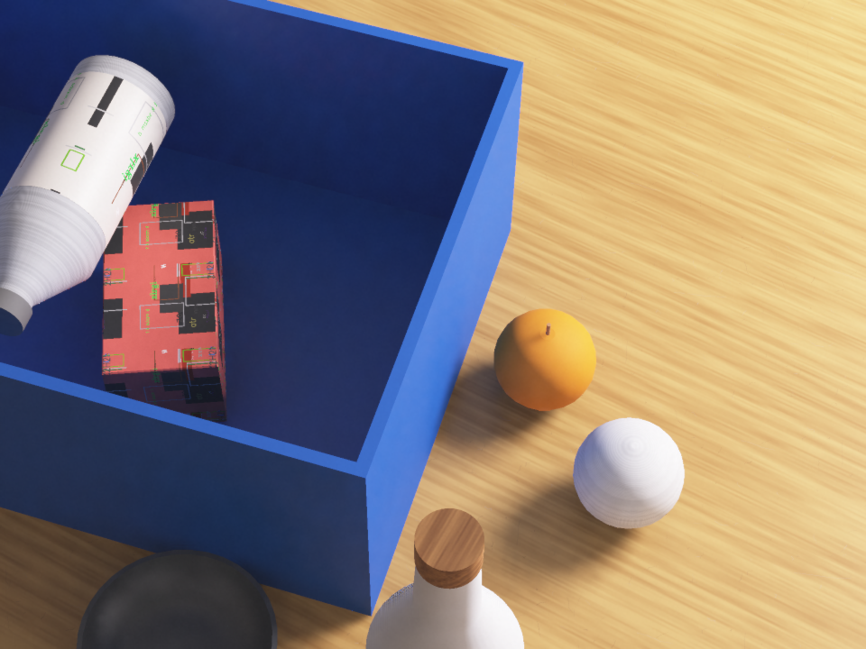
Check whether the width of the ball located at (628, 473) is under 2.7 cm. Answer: no
